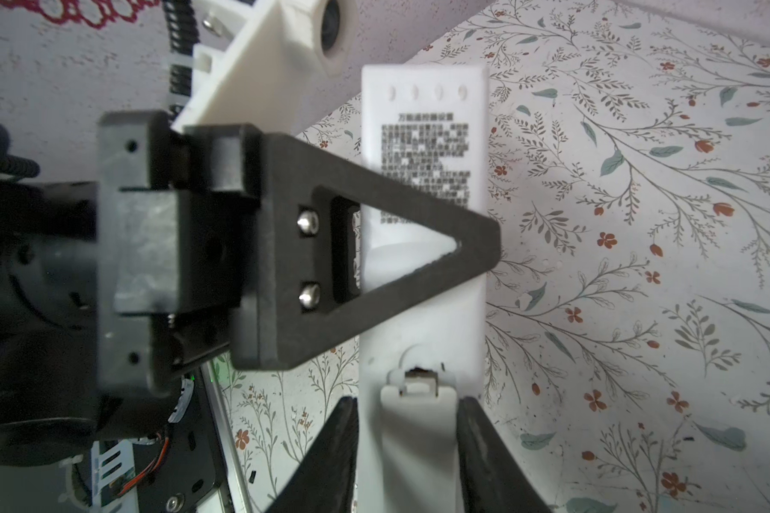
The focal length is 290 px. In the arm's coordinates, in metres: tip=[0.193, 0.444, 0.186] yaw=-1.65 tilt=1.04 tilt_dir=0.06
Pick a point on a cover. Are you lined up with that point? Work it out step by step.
Cover: pixel (417, 453)
Going straight down, the gripper lands at: (404, 412)
Gap right in the picture ≈ 0.004 m
Gap up in the picture ≈ -0.010 m
Picture right, in the arm's axes = (cos(yaw), sin(yaw)) = (cos(-1.65), sin(-1.65)) = (-0.079, -0.997)
Picture up, in the arm's axes = (-sin(yaw), cos(yaw)) = (0.997, -0.079)
Move = gap right × picture right + gap up × picture up = 0.004 × (-0.079, -0.997) + (-0.010) × (0.997, -0.079) = (-0.010, -0.003) m
Goal = tip + move = (0.193, 0.444) + (-0.010, -0.003) = (0.183, 0.441) m
Length of the move = √((-0.010)² + (-0.003)²) = 0.010 m
Lined up (within 0.02 m)? 0.010 < 0.02, so yes
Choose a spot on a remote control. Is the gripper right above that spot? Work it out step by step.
Remote control: pixel (422, 101)
Going straight down, the gripper lands at: (404, 412)
Gap right in the picture ≈ 0.017 m
Gap up in the picture ≈ 0.085 m
Picture right, in the arm's axes = (cos(yaw), sin(yaw)) = (cos(-1.65), sin(-1.65)) = (-0.079, -0.997)
Picture up, in the arm's axes = (-sin(yaw), cos(yaw)) = (0.997, -0.079)
Move = gap right × picture right + gap up × picture up = 0.017 × (-0.079, -0.997) + 0.085 × (0.997, -0.079) = (0.083, -0.024) m
Goal = tip + move = (0.193, 0.444) + (0.083, -0.024) = (0.276, 0.420) m
Length of the move = √(0.083² + (-0.024)²) = 0.086 m
Lined up (within 0.02 m)? 0.086 ≥ 0.02, so no
